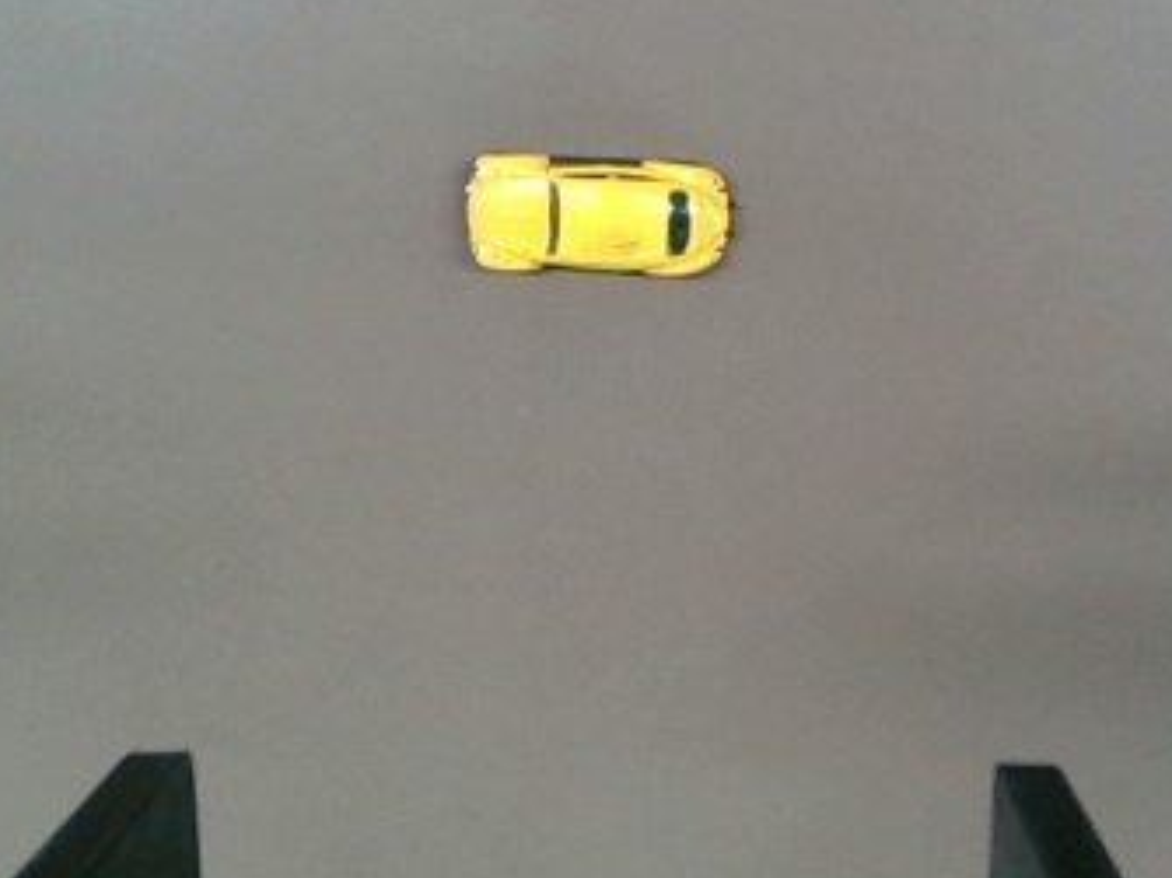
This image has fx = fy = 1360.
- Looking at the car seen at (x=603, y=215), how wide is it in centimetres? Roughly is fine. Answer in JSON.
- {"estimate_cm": 4}
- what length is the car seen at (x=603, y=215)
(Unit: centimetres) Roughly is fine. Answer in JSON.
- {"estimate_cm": 11}
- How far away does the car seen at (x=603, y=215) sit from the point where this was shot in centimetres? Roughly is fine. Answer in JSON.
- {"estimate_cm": 53}
